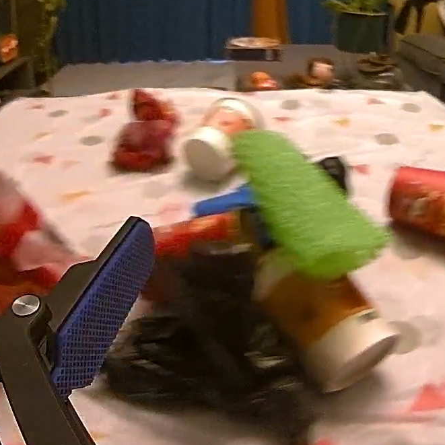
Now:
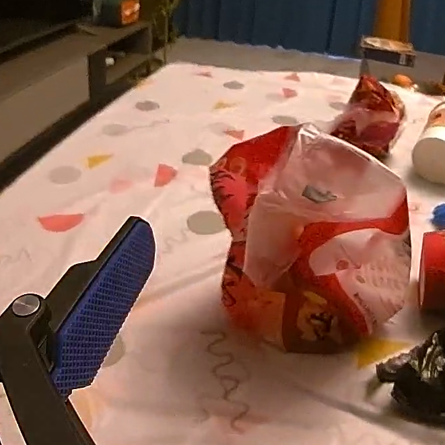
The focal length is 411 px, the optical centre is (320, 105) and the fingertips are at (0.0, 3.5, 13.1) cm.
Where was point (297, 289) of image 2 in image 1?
[16, 281]
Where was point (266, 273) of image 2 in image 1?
out of view
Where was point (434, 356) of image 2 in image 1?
[125, 341]
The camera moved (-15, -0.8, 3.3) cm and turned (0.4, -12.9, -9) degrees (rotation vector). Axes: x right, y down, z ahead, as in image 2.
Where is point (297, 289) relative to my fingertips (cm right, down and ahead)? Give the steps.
Same point in image 1: (16, 281)
Lens distortion: too large to triangulate
Depth by eye: about 18.1 cm
Right of the camera: about -1.1 cm
Down from the camera: about 8.7 cm
Offset = (right, down, depth) - fingertips = (-1.1, 8.7, 18.1) - (0.0, 3.5, 13.1) = (-1.1, 5.2, 5.0) cm
Would the fingertips close on that exact spot? no
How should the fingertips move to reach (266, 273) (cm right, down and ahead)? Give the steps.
Same point in image 1: out of view, so can't triangulate
Depth by eye: about 17.1 cm
Right of the camera: about -2.4 cm
Down from the camera: about 7.5 cm
Offset = (right, down, depth) - fingertips = (-2.4, 7.5, 17.1) - (0.0, 3.5, 13.1) = (-2.4, 4.0, 4.0) cm
Would the fingertips close on that exact spot? no
